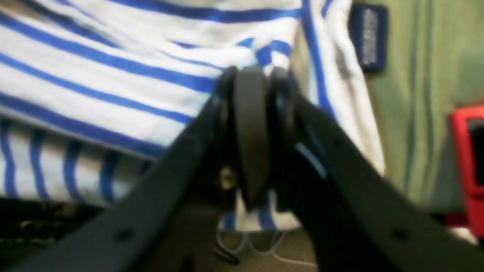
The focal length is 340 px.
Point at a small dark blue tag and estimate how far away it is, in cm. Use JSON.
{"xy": [369, 38], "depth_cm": 16.4}
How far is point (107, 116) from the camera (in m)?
0.15
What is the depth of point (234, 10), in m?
0.15
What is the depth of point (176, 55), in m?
0.16
